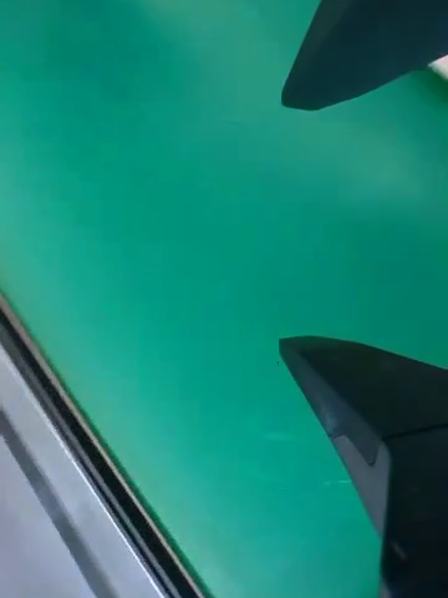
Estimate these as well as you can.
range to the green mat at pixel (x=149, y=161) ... 433 mm.
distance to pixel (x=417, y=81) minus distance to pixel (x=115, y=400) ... -141 mm.
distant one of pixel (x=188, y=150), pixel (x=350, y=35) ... Pixel (x=188, y=150).
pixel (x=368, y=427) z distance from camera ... 63 mm.
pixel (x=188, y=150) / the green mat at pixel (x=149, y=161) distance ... 47 mm.
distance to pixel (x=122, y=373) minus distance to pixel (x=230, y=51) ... 87 mm.
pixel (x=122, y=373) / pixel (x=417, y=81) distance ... 423 mm.
